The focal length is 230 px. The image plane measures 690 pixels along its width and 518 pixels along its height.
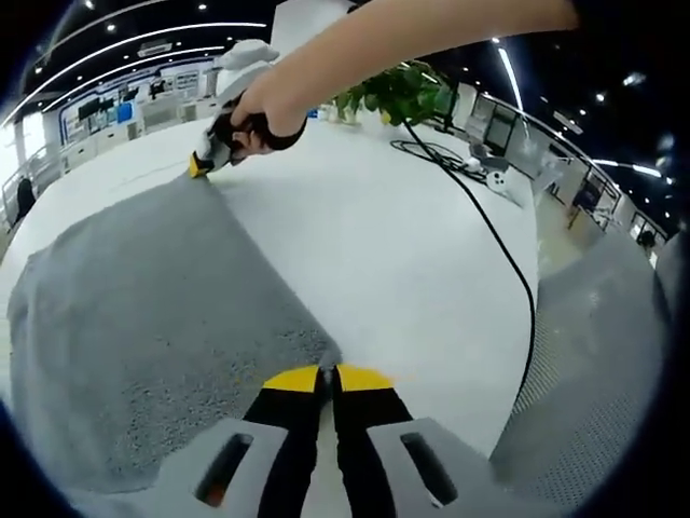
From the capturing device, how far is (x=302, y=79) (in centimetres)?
12.0

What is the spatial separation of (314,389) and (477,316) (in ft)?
0.523

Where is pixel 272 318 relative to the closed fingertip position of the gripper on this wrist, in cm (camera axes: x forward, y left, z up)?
(1.5, 3.8, 1.4)

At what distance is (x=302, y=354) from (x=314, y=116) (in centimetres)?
90.4

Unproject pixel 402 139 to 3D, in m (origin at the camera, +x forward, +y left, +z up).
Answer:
(0.670, -0.225, 0.413)

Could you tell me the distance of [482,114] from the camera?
3.762 m

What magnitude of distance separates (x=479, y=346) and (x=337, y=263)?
0.457 ft

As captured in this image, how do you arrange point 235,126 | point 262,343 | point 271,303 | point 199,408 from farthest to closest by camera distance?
point 235,126 → point 271,303 → point 262,343 → point 199,408

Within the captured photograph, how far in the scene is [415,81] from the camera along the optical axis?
488 mm

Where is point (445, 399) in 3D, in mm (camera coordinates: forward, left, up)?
(116, -71, -89)

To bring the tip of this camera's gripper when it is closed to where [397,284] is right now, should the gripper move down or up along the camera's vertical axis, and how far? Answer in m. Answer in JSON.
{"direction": "up", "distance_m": 0.032}

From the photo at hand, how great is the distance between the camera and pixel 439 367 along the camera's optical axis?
0.437ft

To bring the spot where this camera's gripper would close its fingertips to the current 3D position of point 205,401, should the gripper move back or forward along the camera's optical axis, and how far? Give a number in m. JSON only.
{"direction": "back", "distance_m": 0.034}

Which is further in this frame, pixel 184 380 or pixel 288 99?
pixel 288 99

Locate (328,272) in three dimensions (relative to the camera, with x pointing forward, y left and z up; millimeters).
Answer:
(185, 6, -8)

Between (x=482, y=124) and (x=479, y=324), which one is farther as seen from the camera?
(x=482, y=124)

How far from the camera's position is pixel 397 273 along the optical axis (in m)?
0.195

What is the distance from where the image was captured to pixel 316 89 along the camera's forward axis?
0.126 metres

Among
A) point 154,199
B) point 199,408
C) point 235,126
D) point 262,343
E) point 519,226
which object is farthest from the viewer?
point 519,226

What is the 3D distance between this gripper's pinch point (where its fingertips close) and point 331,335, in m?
0.019

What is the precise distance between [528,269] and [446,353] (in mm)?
240

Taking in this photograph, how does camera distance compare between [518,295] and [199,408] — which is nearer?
[199,408]

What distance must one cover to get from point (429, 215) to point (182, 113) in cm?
271.3

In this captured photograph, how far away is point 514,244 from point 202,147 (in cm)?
46.7

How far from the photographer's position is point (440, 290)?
7.41 inches

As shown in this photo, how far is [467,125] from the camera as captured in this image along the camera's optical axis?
4115 millimetres

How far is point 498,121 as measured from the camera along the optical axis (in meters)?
3.620
